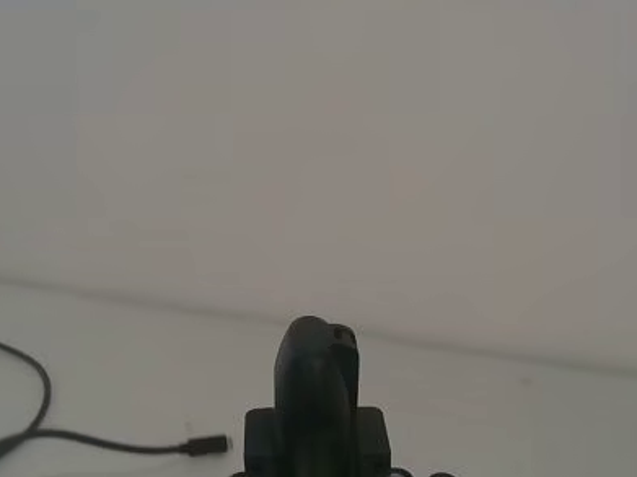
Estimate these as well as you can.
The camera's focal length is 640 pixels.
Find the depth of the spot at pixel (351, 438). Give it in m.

approximately 0.154 meters

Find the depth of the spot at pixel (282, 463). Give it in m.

approximately 0.149 meters

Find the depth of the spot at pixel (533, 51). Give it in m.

approximately 0.481 meters

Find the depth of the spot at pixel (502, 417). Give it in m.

approximately 0.447 meters

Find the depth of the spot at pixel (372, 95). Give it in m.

approximately 0.521 meters

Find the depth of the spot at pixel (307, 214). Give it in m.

approximately 0.575 meters

